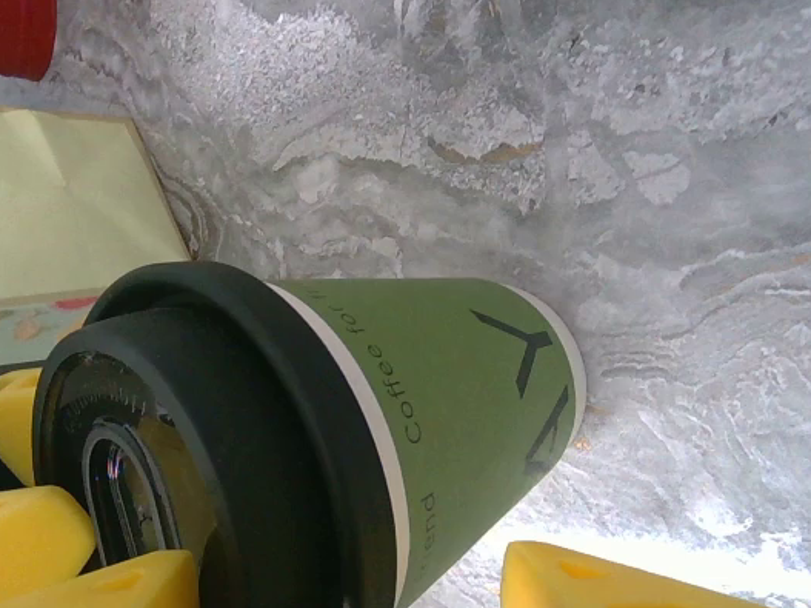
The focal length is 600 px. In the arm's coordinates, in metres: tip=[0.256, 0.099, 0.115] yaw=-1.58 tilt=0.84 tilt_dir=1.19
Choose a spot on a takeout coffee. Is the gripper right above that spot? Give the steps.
Takeout coffee: at (463, 393)
Going straight down, the gripper lands at: (349, 573)
Offset right in the image ≈ -0.004 m
Offset up in the image ≈ 0.022 m
Image right, in the arm's axes = (cos(yaw), sin(yaw)) = (cos(-1.58), sin(-1.58)) = (-0.009, -1.000)
Image up, in the arm's axes = (-sin(yaw), cos(yaw)) = (1.000, -0.009)
Move = offset right × image right + offset up × image up = -0.004 × (-0.009, -1.000) + 0.022 × (1.000, -0.009) = (0.022, 0.004) m
New position = tip + move = (0.256, 0.099) + (0.022, 0.004) = (0.278, 0.103) m
Length of the move = √(0.022² + 0.004²) = 0.022 m
Lined up (within 0.02 m)? 0.022 ≥ 0.02, so no
